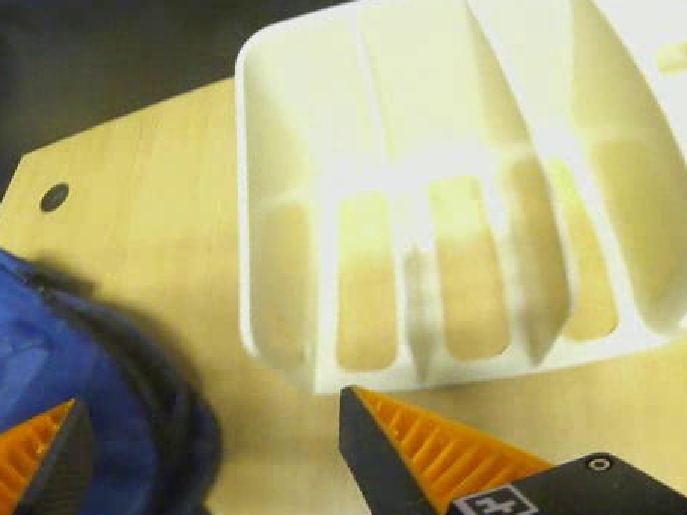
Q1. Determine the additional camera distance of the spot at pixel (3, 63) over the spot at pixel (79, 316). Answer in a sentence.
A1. I'd say 10.7 cm.

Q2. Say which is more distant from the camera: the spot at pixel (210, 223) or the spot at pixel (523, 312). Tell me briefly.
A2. Farther: the spot at pixel (210, 223)

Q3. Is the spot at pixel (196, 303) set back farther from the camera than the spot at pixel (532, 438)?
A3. Yes.

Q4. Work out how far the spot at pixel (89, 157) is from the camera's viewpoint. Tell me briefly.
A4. Roughly 59.5 cm from the viewpoint.

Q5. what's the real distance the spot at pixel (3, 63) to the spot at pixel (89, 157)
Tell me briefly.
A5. Roughly 19.5 cm in a straight line.

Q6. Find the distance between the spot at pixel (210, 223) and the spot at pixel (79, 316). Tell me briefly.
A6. Just about 17.2 cm.

